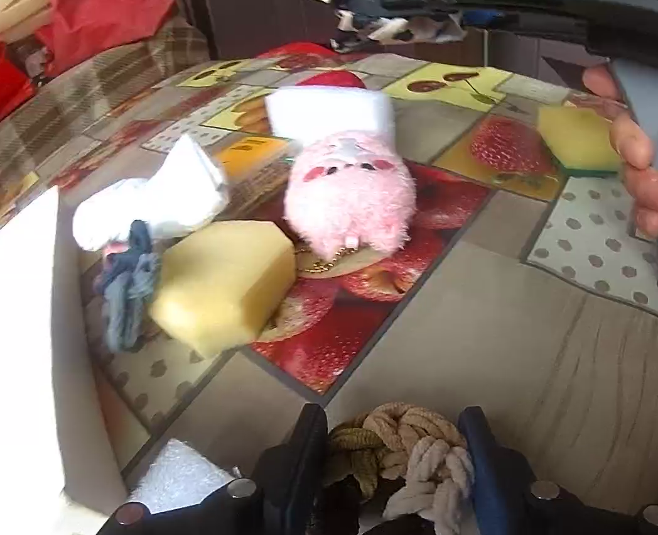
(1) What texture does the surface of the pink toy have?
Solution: Soft and fluffy
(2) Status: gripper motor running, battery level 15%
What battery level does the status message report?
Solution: The status message reports a battery level of 15%.
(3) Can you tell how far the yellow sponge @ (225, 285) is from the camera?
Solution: Looking through the camera, the yellow sponge @ (225, 285) is about 15.6 cm away.
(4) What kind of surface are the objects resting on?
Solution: They are resting on a table covered with a patchwork-style cloth printed with fruit.
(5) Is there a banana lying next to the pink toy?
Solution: No, there is no banana lying next to the pink toy.
